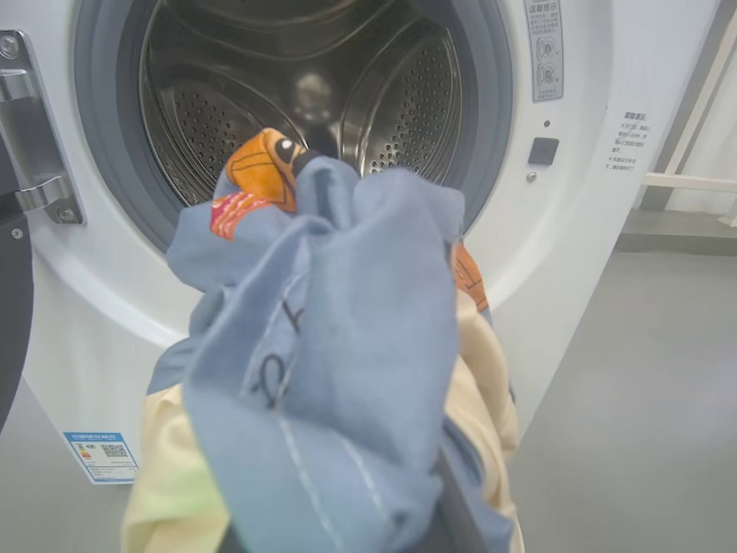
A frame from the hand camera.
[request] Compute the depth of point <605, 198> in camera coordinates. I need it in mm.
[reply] about 334 mm
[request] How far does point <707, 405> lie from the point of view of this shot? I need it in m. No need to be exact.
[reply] about 0.70 m
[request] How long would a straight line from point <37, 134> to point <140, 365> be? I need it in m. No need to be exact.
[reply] about 0.22 m
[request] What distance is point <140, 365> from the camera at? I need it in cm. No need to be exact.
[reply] about 37 cm
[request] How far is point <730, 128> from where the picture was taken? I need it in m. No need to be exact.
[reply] about 1.30 m
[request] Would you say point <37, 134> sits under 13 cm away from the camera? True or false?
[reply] false
